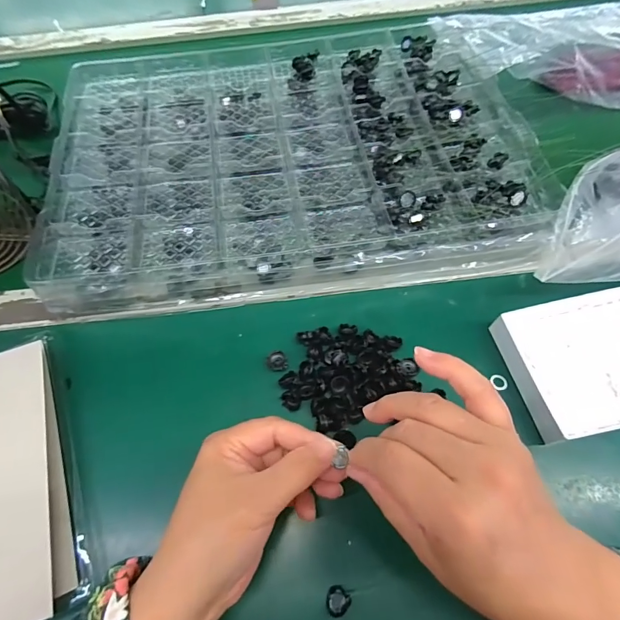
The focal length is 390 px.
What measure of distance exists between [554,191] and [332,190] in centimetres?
18.9

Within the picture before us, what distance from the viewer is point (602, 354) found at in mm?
321

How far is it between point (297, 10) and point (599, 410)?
0.636 metres

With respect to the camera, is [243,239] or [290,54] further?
[290,54]

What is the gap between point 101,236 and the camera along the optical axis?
343 millimetres

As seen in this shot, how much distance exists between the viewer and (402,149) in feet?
1.270

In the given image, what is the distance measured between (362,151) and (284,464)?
12.38 inches

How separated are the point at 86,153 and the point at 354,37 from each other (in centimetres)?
32.8

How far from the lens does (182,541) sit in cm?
18.8

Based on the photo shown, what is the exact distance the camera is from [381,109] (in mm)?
420

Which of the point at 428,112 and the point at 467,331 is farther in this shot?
the point at 428,112

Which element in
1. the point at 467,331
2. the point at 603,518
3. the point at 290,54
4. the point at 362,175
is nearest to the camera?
the point at 603,518

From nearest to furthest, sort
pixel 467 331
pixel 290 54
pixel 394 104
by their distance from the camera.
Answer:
pixel 467 331 → pixel 394 104 → pixel 290 54

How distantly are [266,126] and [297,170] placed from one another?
83 millimetres

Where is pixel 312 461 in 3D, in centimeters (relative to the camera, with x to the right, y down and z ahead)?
(0.1, 8.4, 21.6)

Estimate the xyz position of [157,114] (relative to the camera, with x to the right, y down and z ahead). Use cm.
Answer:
(-16.8, -21.5, 43.1)

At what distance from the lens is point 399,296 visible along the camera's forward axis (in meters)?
0.362

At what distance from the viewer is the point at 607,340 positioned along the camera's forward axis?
324mm

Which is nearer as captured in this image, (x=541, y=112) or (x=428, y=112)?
(x=428, y=112)

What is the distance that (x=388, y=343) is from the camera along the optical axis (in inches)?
12.79

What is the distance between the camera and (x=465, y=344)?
33.4 centimetres

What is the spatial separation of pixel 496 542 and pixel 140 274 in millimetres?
286

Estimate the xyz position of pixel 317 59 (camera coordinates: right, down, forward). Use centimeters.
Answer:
(0.9, -29.3, 46.7)
